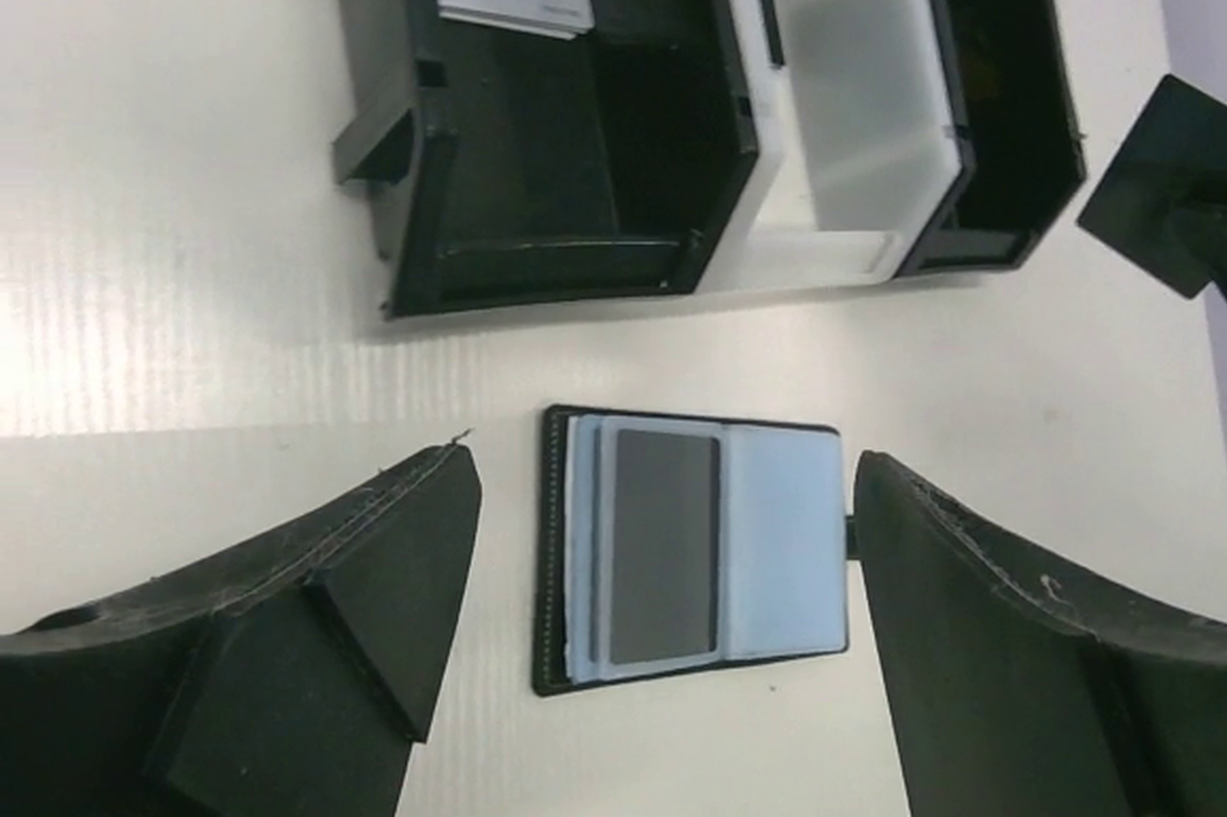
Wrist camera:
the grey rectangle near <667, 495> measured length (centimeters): 8.5
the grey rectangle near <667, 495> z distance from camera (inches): 12.8
